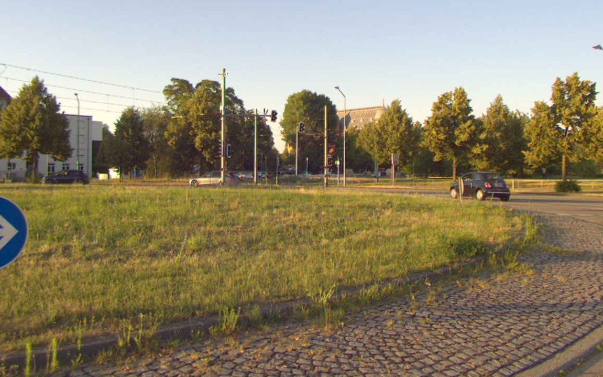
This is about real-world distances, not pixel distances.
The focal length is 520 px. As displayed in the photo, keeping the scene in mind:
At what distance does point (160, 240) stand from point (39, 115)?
2241 inches

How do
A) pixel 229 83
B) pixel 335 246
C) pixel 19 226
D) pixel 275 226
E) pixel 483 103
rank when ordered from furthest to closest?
pixel 229 83, pixel 483 103, pixel 275 226, pixel 335 246, pixel 19 226

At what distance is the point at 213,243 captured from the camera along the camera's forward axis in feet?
25.3

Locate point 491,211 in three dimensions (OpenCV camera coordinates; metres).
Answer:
(4.94, 0.56, 14.06)

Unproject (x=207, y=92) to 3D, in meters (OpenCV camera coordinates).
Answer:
(-11.51, -11.28, 61.65)

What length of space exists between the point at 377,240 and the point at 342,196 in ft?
33.5

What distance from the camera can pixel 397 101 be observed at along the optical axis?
6399 centimetres

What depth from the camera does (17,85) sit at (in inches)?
2289

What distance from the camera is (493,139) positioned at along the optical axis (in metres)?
50.5

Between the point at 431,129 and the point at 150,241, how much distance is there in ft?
148

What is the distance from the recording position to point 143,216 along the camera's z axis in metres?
9.91

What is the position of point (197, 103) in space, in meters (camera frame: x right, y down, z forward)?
(-12.42, -9.73, 60.03)

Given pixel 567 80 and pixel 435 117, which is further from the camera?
pixel 435 117

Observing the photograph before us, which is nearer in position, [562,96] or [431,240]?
[431,240]

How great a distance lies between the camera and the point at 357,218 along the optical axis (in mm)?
11046

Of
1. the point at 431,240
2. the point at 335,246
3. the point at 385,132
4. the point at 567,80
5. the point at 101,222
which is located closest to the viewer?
the point at 335,246

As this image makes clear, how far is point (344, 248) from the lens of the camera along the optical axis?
768cm

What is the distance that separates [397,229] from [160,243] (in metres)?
4.38

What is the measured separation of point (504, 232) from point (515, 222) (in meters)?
2.17

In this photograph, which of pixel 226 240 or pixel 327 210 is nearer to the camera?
pixel 226 240

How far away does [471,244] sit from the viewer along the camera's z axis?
8.08m

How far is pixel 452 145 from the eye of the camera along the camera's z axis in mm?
51657

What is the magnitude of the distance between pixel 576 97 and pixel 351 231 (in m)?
40.0
